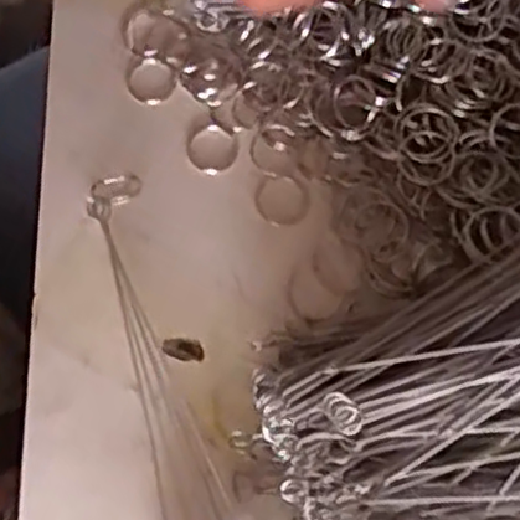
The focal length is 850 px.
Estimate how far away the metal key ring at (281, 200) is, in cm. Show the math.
Edges: (254, 200), (309, 200)
Physical size ≈ 2.6 cm
Size in pixels = 309 - 254 = 55 px
Depth = focal length * physical size / size in pixels = 850 * 2.6 / 55 = 40.2 cm
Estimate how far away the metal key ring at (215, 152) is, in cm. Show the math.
Edges: (212, 123), (212, 175)
Physical size ≈ 2.5 cm
Size in pixels = 175 - 123 = 52 px
Depth = focal length * physical size / size in pixels = 850 * 2.5 / 52 = 40.9 cm
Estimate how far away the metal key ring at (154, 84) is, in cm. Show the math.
Edges: (126, 81), (176, 81)
Physical size ≈ 2.5 cm
Size in pixels = 176 - 126 = 50 px
Depth = focal length * physical size / size in pixels = 850 * 2.5 / 50 = 42.5 cm
